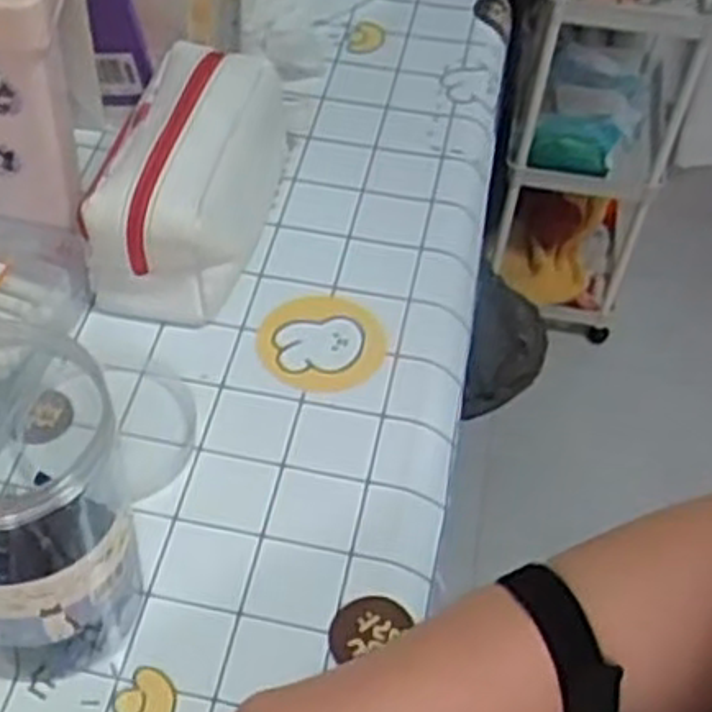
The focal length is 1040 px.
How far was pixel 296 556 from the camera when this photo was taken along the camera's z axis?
550mm

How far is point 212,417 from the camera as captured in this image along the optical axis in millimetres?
611

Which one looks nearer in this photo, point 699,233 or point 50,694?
point 50,694

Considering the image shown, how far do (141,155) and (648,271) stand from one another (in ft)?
4.618

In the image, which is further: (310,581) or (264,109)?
(264,109)

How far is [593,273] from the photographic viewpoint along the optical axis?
72.84 inches

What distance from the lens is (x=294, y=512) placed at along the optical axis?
56.9 centimetres

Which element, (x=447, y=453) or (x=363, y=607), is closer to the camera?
(x=363, y=607)

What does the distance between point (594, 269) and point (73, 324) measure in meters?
1.333

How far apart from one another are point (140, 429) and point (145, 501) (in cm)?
5.3

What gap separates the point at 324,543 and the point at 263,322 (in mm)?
171

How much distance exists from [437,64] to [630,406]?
3.558 feet

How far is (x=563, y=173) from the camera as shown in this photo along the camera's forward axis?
1.585m

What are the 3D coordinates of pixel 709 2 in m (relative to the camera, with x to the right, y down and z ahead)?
(0.442, -0.439, 1.424)

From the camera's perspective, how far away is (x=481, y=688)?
15.95 inches

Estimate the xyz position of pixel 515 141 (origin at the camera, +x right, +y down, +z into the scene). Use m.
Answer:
(0.239, -0.318, 1.656)

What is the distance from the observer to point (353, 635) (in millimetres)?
519

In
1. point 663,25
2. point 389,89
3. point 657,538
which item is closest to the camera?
point 657,538

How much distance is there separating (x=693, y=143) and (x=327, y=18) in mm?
1159

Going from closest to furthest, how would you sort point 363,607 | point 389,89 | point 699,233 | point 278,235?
point 363,607
point 278,235
point 389,89
point 699,233

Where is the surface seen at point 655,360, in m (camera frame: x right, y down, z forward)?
(0.515, 0.013, 1.855)

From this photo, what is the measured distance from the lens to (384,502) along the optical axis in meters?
0.582

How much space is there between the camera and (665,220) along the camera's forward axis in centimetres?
191.2
